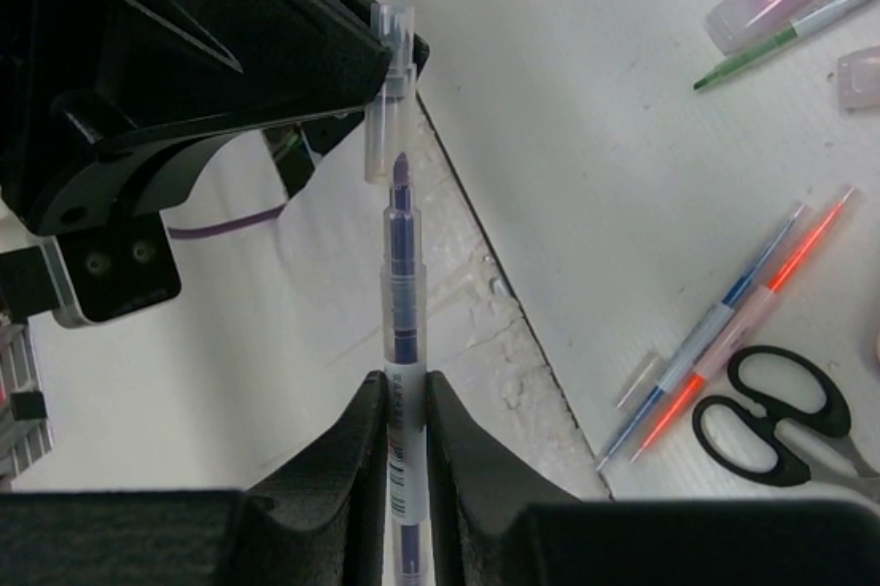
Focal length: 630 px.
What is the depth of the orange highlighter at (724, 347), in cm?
27.4
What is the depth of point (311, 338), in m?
0.428
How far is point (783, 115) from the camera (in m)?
0.276
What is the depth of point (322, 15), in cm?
11.2
